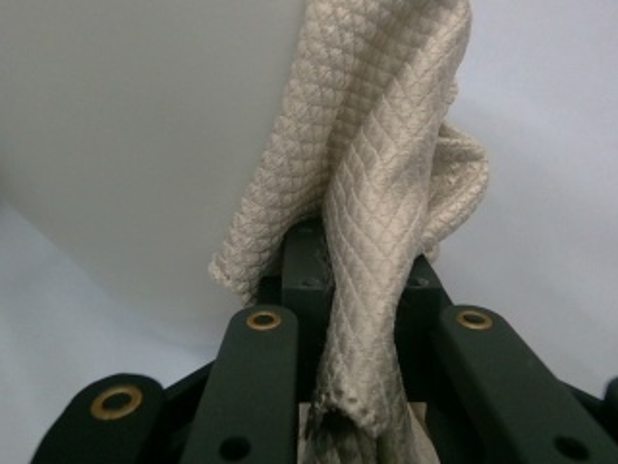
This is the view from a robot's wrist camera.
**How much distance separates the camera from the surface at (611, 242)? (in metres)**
0.131 metres

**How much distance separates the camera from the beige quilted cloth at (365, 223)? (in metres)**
0.082 metres

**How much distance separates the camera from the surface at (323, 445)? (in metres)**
0.073 metres

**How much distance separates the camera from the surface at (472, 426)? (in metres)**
0.060 metres

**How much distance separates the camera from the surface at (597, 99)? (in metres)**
0.163 metres

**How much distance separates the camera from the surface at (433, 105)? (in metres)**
0.079 metres

